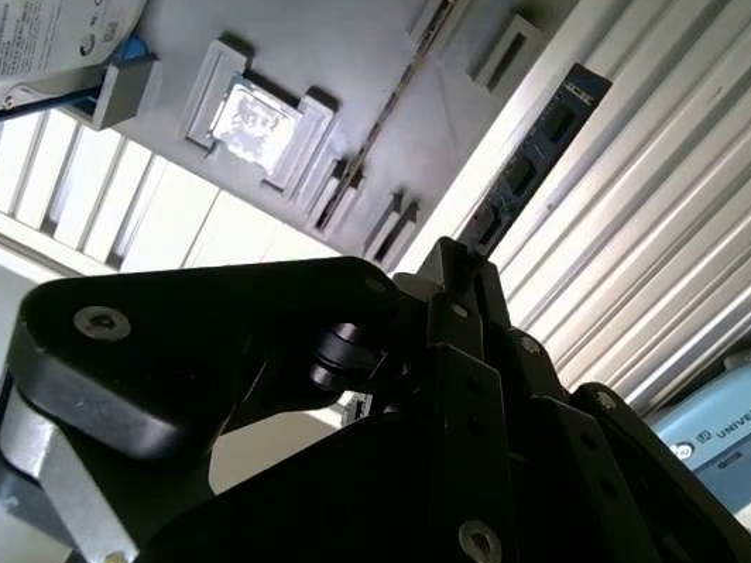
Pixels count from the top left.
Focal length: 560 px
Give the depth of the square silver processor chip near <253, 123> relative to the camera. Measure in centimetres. ~28.0 cm
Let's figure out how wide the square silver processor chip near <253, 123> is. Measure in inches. ~1.5 in
